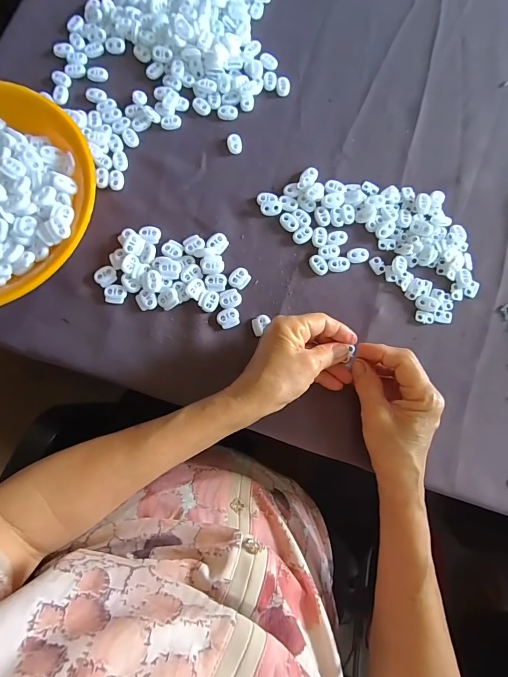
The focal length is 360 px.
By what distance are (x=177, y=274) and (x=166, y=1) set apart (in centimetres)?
34.1

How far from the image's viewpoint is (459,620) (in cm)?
76.4

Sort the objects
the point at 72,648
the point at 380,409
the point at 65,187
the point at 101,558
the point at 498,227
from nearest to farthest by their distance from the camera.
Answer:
the point at 72,648, the point at 101,558, the point at 380,409, the point at 65,187, the point at 498,227

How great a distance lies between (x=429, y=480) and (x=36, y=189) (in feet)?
1.554

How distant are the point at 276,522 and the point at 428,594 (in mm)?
129

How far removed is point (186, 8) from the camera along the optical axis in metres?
0.422

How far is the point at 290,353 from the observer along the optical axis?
0.294 meters

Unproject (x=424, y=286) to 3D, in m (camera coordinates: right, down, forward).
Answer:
(0.179, -0.054, 0.378)

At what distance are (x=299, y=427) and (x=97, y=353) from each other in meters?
0.210

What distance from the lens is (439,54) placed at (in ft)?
1.453

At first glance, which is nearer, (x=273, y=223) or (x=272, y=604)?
(x=272, y=604)

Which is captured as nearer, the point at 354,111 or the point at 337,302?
the point at 337,302

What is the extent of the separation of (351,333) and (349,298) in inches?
2.32

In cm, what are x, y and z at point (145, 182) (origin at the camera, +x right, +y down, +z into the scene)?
(-12.0, -17.2, 39.7)

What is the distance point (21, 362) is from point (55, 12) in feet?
1.613

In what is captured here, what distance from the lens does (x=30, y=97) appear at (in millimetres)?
356

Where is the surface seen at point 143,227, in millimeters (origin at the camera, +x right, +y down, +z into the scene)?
(-116, -116, 380)

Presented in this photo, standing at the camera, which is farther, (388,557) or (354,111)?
(354,111)

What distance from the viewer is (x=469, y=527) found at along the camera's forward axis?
0.731 m

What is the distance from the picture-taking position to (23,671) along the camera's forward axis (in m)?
0.162

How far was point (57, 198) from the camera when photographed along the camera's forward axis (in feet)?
1.157

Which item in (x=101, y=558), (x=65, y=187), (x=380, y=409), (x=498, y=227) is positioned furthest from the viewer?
(x=498, y=227)

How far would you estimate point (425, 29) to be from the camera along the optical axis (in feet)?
1.474
